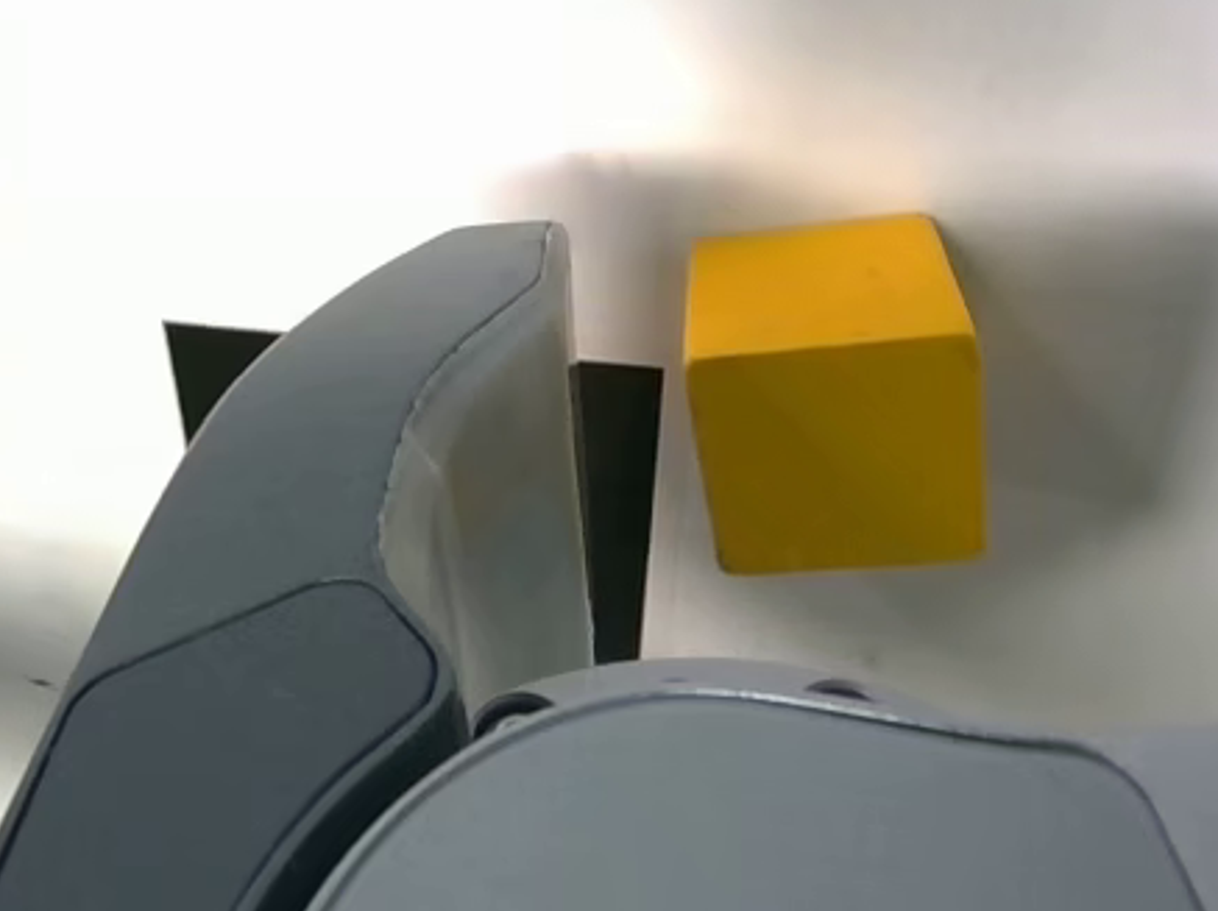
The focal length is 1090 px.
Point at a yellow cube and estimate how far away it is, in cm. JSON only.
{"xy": [831, 344], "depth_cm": 14.2}
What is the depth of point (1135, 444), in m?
0.19
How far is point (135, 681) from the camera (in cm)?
7.0
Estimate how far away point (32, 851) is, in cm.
6.1
